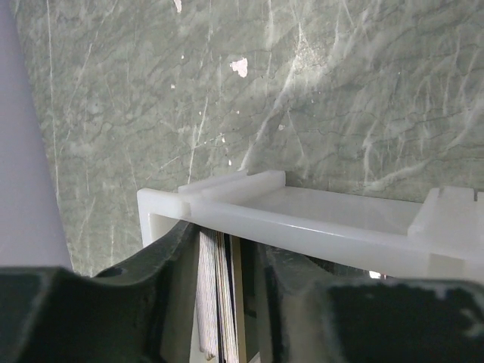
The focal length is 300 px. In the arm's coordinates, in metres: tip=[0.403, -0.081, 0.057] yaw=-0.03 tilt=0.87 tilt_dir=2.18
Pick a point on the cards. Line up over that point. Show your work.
Cards: at (215, 302)
Going straight down, the gripper lands at: (286, 201)
Error right in the image ≈ -0.004 m
Error up in the image ≈ -0.037 m
Image right, in the arm's axes = (cos(yaw), sin(yaw)) = (cos(-0.03), sin(-0.03)) = (1.000, -0.030)
Image up, in the arm's axes = (-sin(yaw), cos(yaw)) = (0.030, 1.000)
Move = error right × image right + error up × image up = -0.004 × (1.000, -0.030) + (-0.037) × (0.030, 1.000) = (-0.005, -0.037) m
New position = tip + move = (0.403, -0.081) + (-0.005, -0.037) = (0.398, -0.118) m
Length of the move = √((-0.005)² + (-0.037)²) = 0.037 m
Already lined up (within 0.02 m)? 0.037 ≥ 0.02, so no
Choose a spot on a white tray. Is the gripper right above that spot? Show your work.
White tray: at (302, 219)
Going straight down, the gripper lands at: (286, 201)
Error right in the image ≈ 0.045 m
Error up in the image ≈ 0.018 m, after correcting for the viewing angle (in raw pixels, the point is below the landing spot)
Image right, in the arm's axes = (cos(yaw), sin(yaw)) = (cos(-0.03), sin(-0.03)) = (1.000, -0.030)
Image up, in the arm's axes = (-sin(yaw), cos(yaw)) = (0.030, 1.000)
Move = error right × image right + error up × image up = 0.045 × (1.000, -0.030) + 0.018 × (0.030, 1.000) = (0.046, 0.017) m
New position = tip + move = (0.403, -0.081) + (0.046, 0.017) = (0.449, -0.064) m
Length of the move = √(0.046² + 0.017²) = 0.049 m
Lined up (within 0.02 m)? 0.049 ≥ 0.02, so no
